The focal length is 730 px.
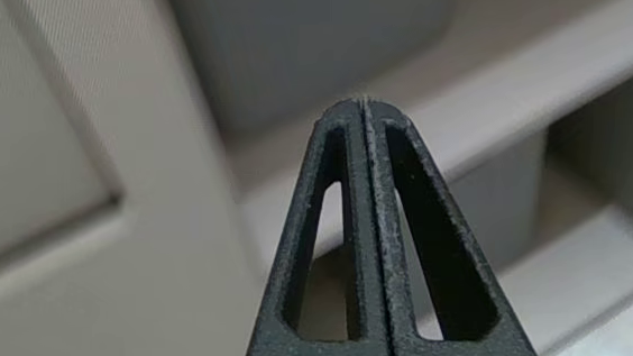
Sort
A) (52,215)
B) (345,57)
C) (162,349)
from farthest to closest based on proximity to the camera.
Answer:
(345,57) > (162,349) > (52,215)

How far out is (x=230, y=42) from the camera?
520 millimetres

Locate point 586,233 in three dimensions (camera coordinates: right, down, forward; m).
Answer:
(0.351, 0.071, 0.972)

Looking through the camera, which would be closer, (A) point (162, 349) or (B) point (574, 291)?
(A) point (162, 349)

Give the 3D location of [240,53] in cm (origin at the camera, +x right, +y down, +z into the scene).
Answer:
(-5.5, -9.0, 53.1)

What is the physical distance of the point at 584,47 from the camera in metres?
0.619

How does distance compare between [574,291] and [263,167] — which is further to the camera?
[574,291]

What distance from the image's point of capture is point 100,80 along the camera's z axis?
1.141ft

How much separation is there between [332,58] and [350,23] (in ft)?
0.106

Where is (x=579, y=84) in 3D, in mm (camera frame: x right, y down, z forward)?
(211, -75, 595)

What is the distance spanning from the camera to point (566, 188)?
102.1 cm

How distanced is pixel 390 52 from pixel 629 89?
0.343m

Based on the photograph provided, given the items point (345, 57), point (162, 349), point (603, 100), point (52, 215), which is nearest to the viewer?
point (52, 215)

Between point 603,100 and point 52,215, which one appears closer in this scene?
point 52,215

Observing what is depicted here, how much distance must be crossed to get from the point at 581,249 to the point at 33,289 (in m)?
0.742

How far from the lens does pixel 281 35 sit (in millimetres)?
538

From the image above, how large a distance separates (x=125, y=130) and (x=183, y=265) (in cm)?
11.7

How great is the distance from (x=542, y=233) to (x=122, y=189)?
2.322ft

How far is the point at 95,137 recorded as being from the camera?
37.0 cm

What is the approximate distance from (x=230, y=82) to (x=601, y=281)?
600 millimetres

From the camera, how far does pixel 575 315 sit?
2.979ft

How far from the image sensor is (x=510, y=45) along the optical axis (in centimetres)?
63.4

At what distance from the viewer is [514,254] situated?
935 millimetres
